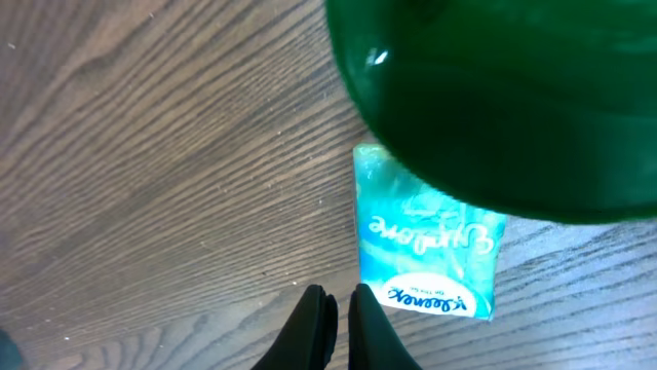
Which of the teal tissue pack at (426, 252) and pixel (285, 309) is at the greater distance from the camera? Pixel (285, 309)
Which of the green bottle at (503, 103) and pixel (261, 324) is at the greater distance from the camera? Pixel (261, 324)
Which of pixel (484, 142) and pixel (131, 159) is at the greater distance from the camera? Pixel (131, 159)
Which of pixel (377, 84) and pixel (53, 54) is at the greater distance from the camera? Pixel (53, 54)
